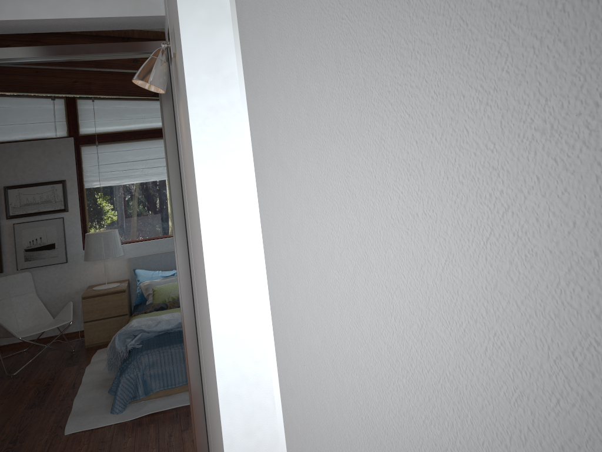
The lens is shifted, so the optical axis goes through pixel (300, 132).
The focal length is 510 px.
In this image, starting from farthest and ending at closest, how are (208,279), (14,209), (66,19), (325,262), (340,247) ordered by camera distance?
(14,209)
(66,19)
(208,279)
(325,262)
(340,247)

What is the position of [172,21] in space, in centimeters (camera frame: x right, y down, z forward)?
(-45, -39, 181)

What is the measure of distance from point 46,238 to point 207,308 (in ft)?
16.0

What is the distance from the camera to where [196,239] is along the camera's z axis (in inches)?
65.9

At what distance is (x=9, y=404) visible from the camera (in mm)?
3851

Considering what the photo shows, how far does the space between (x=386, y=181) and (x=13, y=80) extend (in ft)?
21.7

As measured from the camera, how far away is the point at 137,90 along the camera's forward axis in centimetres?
627

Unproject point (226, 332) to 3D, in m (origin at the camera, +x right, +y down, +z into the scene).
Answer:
(-0.21, 0.56, 1.45)

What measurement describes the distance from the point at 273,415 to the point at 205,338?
369 millimetres

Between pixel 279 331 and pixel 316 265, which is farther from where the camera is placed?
pixel 279 331

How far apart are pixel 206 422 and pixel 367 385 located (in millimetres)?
2134

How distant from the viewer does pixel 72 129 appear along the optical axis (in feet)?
19.6

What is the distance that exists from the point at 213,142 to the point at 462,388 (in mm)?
1330

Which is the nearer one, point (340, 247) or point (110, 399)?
point (340, 247)

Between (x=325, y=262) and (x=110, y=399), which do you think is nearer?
(x=325, y=262)

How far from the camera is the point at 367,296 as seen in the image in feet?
0.99

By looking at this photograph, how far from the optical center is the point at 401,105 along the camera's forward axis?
0.24 meters

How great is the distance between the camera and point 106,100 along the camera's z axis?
6.11m

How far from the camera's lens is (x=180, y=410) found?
337 cm

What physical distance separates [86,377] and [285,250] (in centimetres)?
448

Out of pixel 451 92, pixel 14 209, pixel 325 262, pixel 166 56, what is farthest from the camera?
pixel 14 209

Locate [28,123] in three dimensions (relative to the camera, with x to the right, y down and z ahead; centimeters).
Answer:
(-310, -11, 584)

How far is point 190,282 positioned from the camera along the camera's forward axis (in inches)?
85.7
